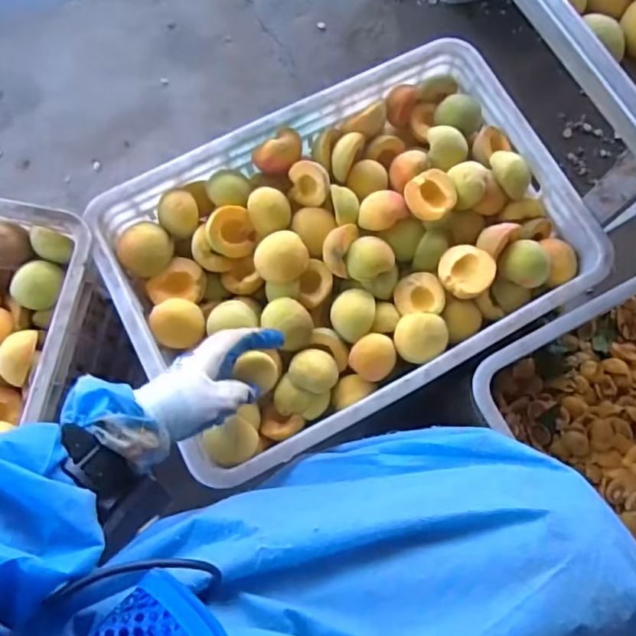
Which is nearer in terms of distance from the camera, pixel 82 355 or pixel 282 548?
pixel 282 548

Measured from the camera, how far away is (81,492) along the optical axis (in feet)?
1.154

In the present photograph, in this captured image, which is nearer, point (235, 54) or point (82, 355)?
point (82, 355)

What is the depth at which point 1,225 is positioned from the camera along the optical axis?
0.610 meters

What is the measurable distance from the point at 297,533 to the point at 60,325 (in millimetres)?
371

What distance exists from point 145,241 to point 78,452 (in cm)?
29.3

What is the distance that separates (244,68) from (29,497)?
870 mm

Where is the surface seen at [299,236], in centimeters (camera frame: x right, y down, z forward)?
(-2.1, -9.5, 62.4)

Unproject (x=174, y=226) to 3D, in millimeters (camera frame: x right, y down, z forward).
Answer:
(-170, -109, 636)

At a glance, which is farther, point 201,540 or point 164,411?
point 164,411

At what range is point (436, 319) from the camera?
23.43 inches

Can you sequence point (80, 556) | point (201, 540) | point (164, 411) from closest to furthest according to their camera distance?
point (80, 556) < point (201, 540) < point (164, 411)

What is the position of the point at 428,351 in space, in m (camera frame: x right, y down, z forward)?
(0.123, 0.037, 0.592)

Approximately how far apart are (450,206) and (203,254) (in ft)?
0.972

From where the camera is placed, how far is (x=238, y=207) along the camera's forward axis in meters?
0.632

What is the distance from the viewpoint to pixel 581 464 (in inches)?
26.77

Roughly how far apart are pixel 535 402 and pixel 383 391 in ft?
0.901

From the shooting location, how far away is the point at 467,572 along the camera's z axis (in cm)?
32.9

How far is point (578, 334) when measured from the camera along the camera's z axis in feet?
2.662

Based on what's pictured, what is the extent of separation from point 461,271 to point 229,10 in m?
0.765

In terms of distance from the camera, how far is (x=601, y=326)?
832 millimetres

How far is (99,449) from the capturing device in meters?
0.400

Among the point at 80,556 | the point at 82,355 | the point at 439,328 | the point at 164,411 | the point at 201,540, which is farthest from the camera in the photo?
the point at 82,355
